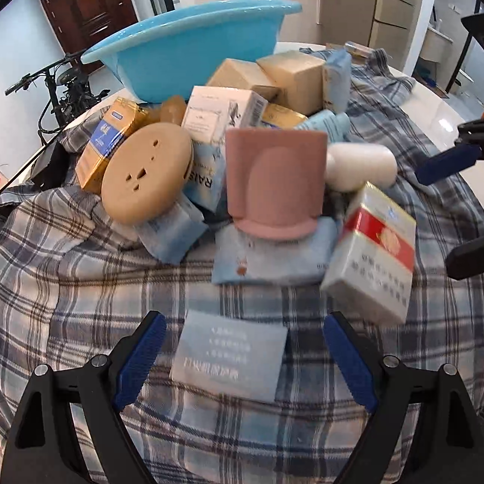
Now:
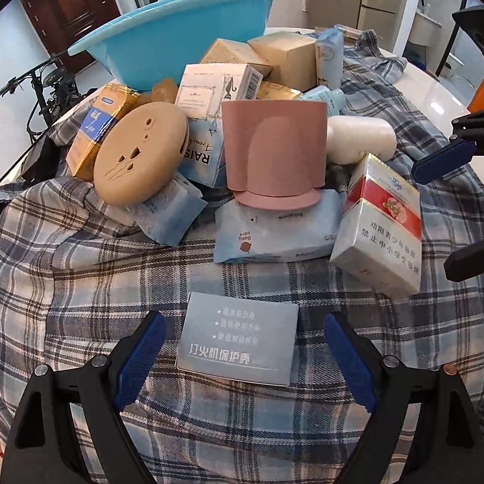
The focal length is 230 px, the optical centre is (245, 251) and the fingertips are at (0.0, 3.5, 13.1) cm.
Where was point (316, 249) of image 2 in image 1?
[308, 276]
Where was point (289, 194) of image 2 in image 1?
[286, 223]
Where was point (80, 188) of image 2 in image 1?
[88, 200]
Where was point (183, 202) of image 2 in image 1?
[185, 226]
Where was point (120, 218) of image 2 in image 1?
[124, 233]
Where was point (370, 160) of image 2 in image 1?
[368, 190]
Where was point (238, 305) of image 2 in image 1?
[231, 325]
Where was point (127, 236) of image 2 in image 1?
[131, 251]
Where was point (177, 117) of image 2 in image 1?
[183, 141]
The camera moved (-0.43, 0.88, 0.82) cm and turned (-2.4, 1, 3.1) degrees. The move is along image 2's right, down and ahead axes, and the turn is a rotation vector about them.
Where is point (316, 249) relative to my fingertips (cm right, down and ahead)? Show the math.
Same point in image 1: (308, 276)
Lens distortion: small
Without the rotation = (308, 276) rotated by (2.4, -1, -3.1) degrees = (304, 263)
Shift in y = 263 - 249 = 14 px
Pixels from centre = 263 - 251 = 12 px
Depth = (focal length * move down - pixels from centre * move ahead) / shift = (230 * 0.88 - 12 * 0.82) / 14 = (202.4 - 9.84) / 14 = 192.56 / 14 = 13.8 cm
Right of the camera: about 4.4 cm
Down from the camera: about -0.1 cm
From the fingertips = (right, down, depth) - fingertips = (4.4, -0.1, 13.8) - (0.0, 3.5, 13.1) = (4.4, -3.6, 0.7) cm
Between the fingers? no
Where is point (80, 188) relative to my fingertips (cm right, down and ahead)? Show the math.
Same point in image 1: (88, 200)
Lens distortion: too large to triangulate
Estimated depth: about 14.7 cm
Right of the camera: about -13.5 cm
Down from the camera: about -5.1 cm
From the fingertips = (right, down, depth) - fingertips = (-13.5, -5.1, 14.7) - (0.0, 3.5, 13.1) = (-13.5, -8.6, 1.6) cm
Between the fingers? no
